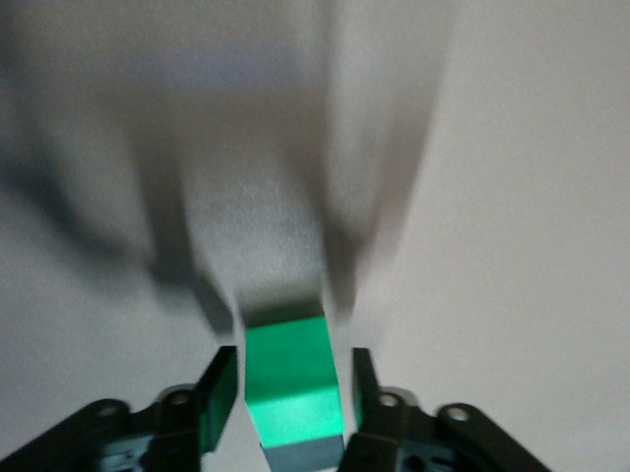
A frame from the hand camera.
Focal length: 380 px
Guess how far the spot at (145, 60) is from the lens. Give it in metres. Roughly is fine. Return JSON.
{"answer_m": 0.09}
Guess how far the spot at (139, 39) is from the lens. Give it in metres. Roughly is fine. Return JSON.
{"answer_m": 0.09}
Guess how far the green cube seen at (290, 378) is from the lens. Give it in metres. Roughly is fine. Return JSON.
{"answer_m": 0.13}
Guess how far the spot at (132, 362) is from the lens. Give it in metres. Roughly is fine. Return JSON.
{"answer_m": 0.16}
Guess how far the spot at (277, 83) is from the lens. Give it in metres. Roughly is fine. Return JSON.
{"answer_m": 0.10}
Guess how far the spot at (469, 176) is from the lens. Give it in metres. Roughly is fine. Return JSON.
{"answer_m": 0.13}
